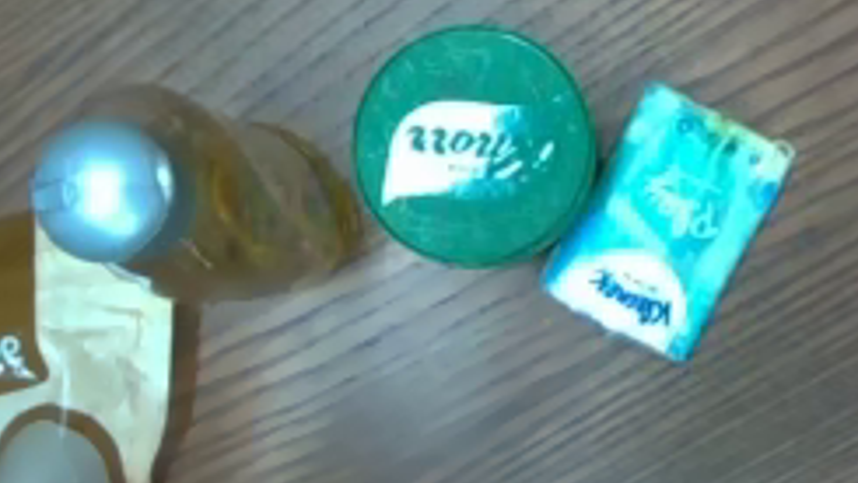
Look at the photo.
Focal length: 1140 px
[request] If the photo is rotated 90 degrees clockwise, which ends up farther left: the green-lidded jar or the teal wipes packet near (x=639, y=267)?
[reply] The teal wipes packet
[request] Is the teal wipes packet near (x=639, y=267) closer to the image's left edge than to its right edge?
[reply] No
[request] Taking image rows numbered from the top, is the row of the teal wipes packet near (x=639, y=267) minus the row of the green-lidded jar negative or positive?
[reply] Positive
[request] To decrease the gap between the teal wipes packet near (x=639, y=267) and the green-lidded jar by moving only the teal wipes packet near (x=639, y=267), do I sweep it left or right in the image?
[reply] Left
